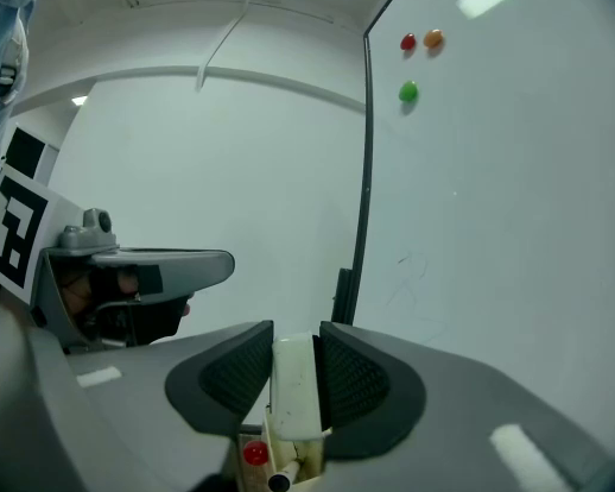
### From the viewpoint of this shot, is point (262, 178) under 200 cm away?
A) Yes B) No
A

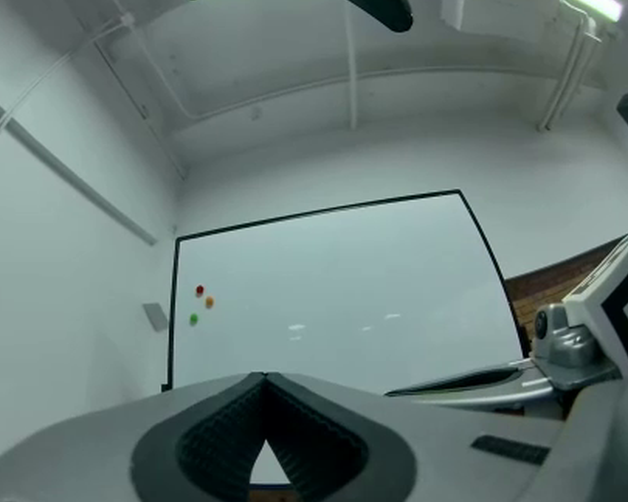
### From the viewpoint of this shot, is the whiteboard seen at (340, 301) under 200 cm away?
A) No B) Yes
B

